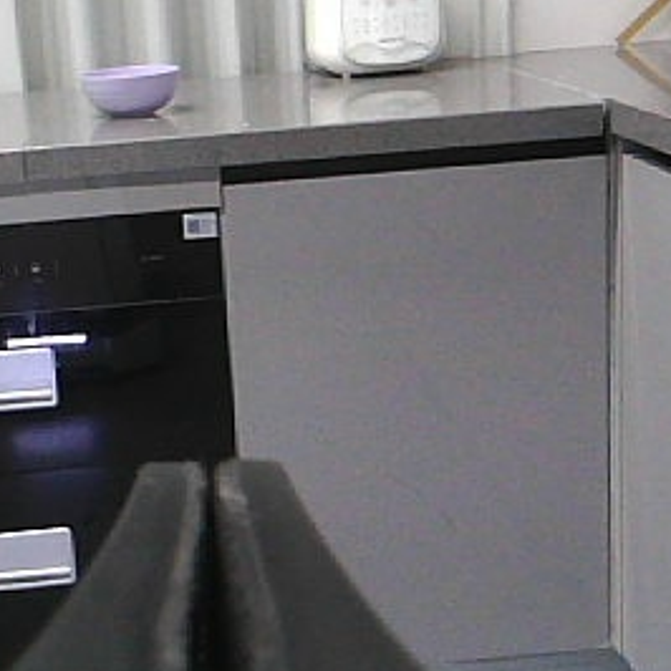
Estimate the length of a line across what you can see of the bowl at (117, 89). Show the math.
Physical span ≈ 11.4 cm
Endpoints: (84, 89), (172, 89)
Apparent span = 172 − 84 = 88 px
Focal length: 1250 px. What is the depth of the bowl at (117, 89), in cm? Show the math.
Depth = focal length × physical span / apparent span = 1250 × 11.4 / 88 = 161.9 cm
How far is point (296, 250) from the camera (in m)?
1.491
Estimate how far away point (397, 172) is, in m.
1.474
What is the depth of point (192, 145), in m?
1.447
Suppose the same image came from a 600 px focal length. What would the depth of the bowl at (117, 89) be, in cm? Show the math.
Depth = focal length × physical span / apparent span = 600 × 11.4 / 88 = 77.7 cm
